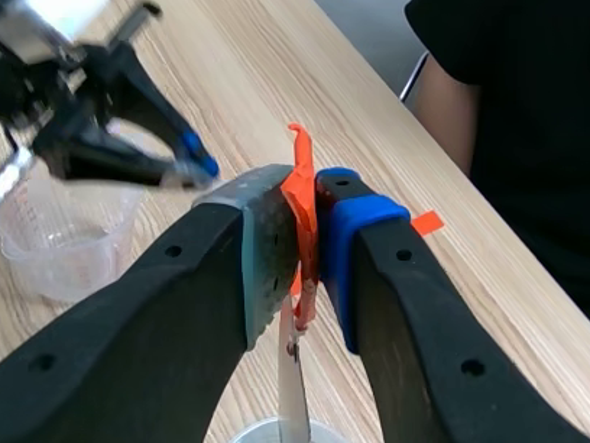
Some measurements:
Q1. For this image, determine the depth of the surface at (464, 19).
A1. About 24.3 in.

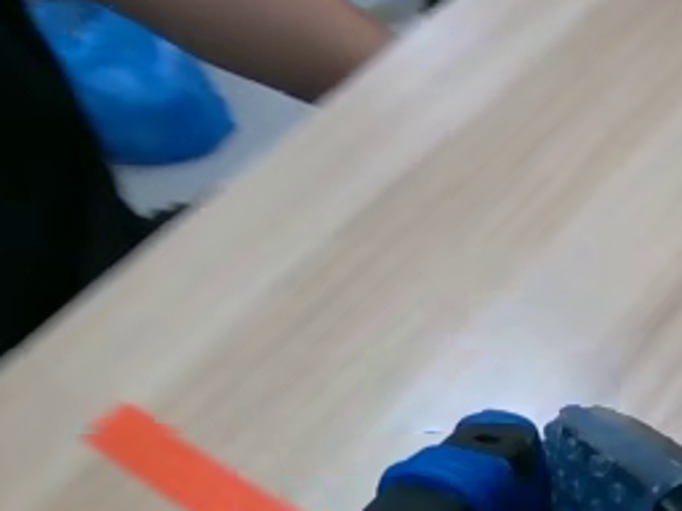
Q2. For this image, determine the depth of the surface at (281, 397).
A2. About 14.3 in.

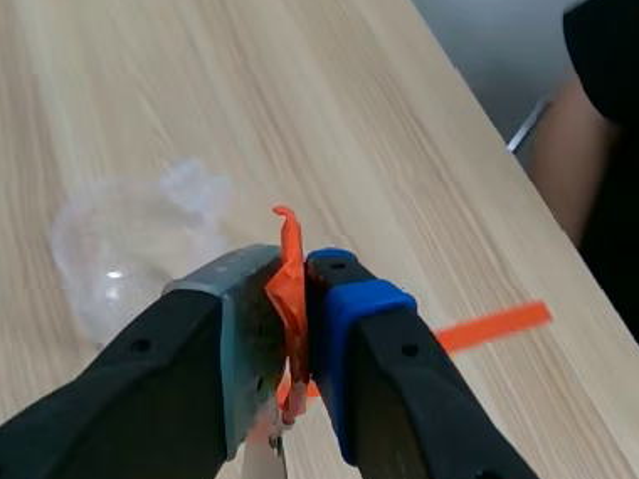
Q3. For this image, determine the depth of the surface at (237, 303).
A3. About 4.2 in.

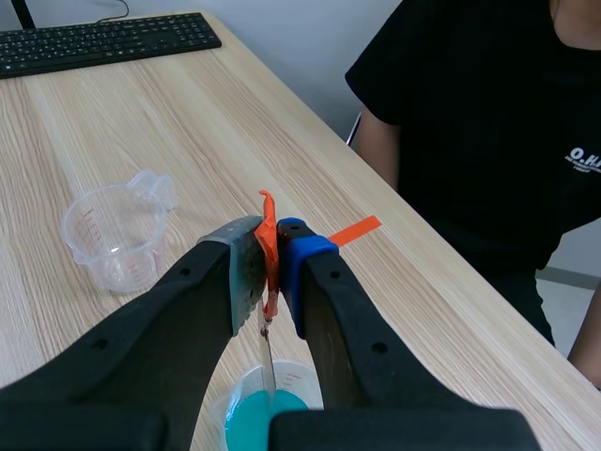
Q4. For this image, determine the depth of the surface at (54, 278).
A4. About 15.6 in.

